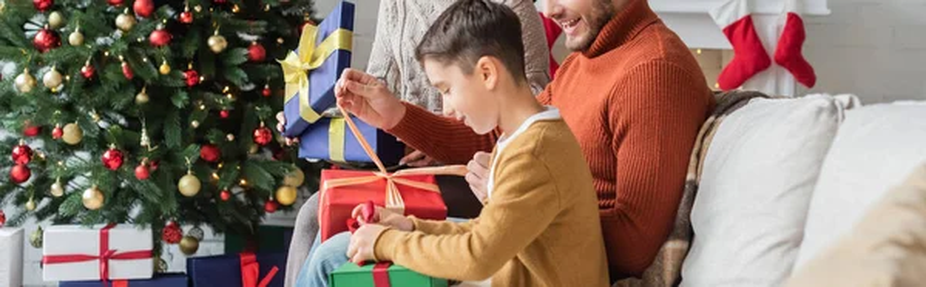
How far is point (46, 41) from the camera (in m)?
2.844
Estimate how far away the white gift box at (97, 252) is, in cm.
288.1
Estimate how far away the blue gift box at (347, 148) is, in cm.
214.8
